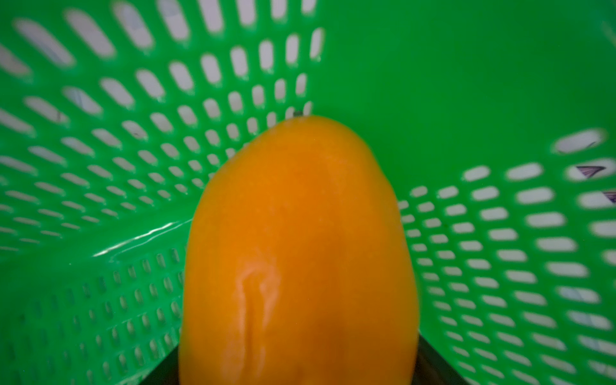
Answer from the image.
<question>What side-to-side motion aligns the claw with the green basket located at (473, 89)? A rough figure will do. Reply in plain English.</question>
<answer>Maybe 5 cm to the right.</answer>
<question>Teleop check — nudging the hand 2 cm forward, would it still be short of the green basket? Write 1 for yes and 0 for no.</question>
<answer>0</answer>
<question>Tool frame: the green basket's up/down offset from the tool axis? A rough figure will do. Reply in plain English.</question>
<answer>A correction of 9 cm up.</answer>
